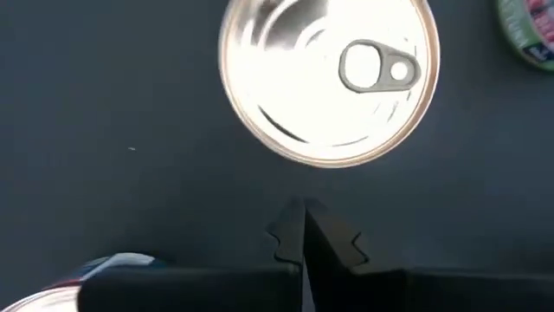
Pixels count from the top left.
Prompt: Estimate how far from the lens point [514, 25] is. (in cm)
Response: Roughly 14.6 cm.

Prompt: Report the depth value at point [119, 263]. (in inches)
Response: Roughly 5.4 in.

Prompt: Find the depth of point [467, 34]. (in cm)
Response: Roughly 15.6 cm.

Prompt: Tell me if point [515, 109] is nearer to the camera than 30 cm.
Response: Yes.

